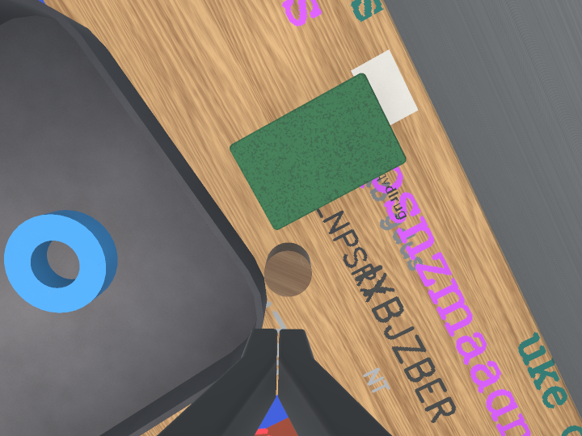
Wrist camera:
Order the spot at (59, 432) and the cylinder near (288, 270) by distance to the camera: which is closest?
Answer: cylinder near (288, 270)
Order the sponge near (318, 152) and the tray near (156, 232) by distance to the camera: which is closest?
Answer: sponge
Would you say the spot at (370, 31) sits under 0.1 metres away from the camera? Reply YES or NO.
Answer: NO
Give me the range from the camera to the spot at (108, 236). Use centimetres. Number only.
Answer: 29
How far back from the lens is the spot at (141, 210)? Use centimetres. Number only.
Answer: 29
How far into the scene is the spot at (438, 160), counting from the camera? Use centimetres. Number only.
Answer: 29
